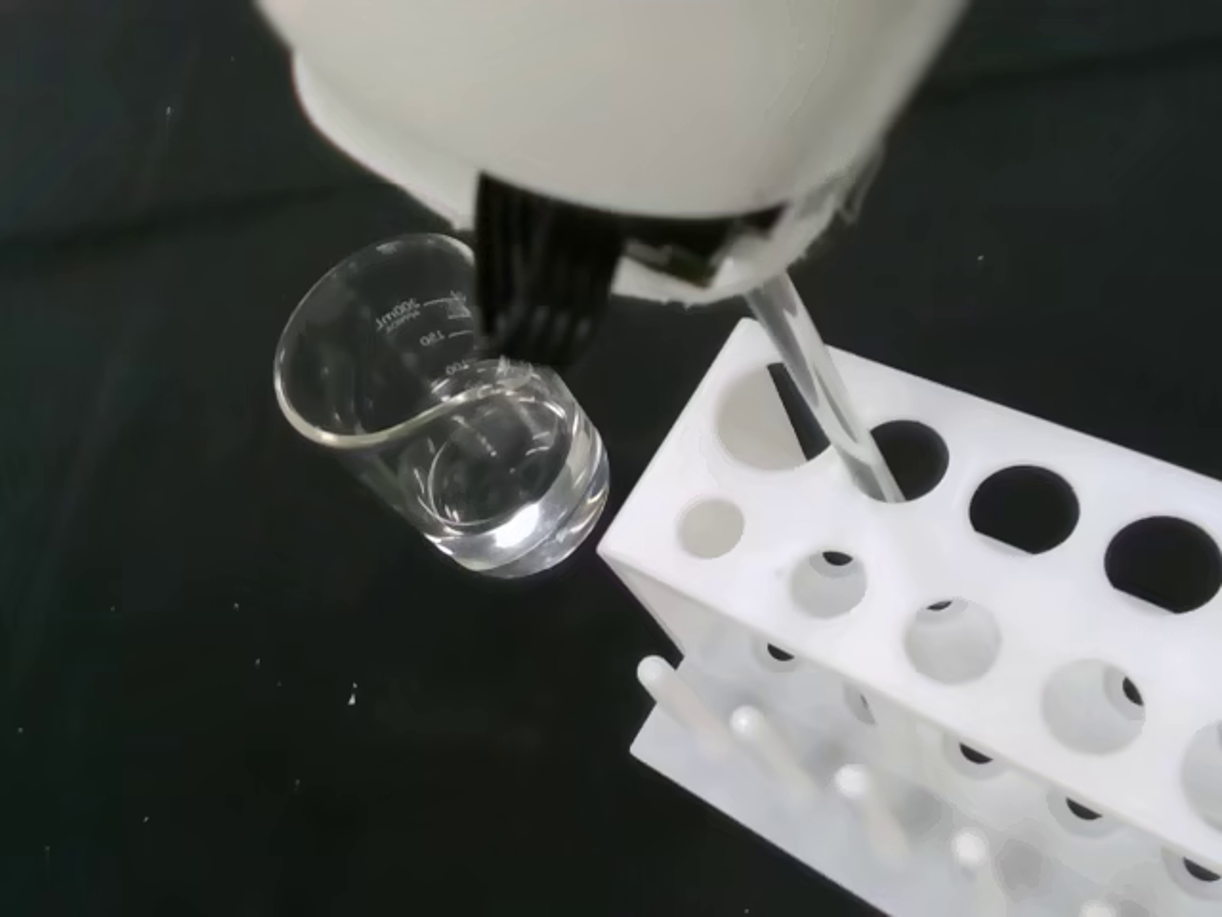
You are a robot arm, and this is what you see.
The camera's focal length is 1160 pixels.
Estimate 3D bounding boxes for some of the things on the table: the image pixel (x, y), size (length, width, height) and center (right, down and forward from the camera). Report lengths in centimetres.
clear glass beaker: [380, 365], [6.8, 6.4, 10.0], [-4.6, -0.9, 35.6] cm

